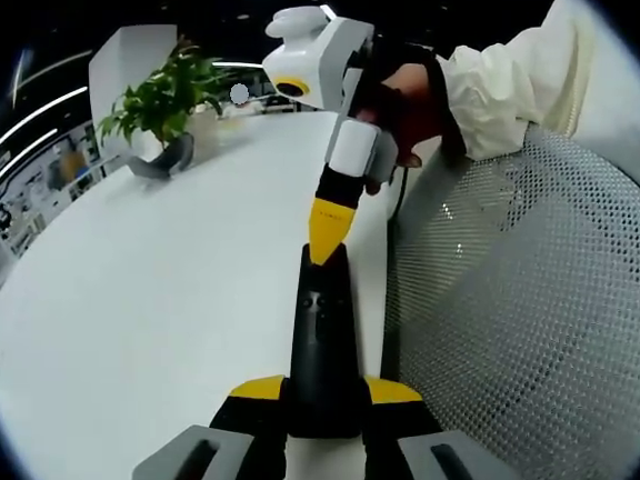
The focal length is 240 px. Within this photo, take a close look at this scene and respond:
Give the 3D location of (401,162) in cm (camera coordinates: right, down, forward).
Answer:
(6.1, -5.9, 16.4)

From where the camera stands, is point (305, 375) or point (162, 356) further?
point (162, 356)

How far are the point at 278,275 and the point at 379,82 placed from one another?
0.159 meters

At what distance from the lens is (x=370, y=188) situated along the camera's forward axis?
6.06 inches

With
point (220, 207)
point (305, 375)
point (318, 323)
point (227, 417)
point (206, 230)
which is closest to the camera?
point (227, 417)

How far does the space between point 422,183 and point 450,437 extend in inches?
8.40

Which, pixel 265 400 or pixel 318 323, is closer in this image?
pixel 265 400

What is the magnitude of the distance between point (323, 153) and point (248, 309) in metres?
0.386

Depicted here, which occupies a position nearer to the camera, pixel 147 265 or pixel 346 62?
pixel 346 62

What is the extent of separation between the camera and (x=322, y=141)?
557 mm

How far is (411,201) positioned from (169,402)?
263 millimetres

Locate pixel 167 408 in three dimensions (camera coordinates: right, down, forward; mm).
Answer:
(-98, 102, 95)

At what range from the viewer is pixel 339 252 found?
18.0 centimetres

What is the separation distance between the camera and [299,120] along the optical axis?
92.9 centimetres

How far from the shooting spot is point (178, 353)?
0.129 meters

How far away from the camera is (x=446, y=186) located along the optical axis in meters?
0.179

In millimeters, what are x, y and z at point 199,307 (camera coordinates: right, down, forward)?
(-96, 51, 163)

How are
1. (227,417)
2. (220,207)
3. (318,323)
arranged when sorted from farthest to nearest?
(220,207) → (318,323) → (227,417)

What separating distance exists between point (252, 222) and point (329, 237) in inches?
5.56

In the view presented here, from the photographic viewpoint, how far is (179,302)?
16.6 centimetres

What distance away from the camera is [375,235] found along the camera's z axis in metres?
0.230

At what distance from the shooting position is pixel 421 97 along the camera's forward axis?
122 millimetres

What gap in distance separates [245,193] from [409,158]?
23.8 centimetres
